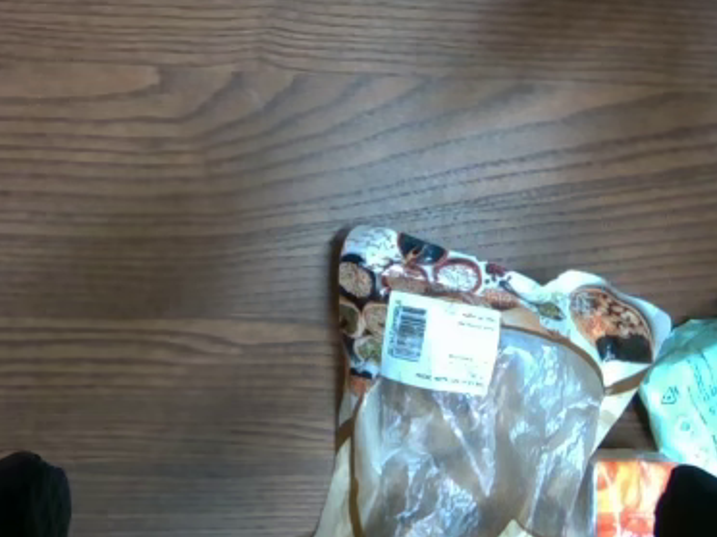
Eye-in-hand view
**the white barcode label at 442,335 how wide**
Around 4.8 centimetres across.

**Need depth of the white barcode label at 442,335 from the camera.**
Maybe 27.0 centimetres.

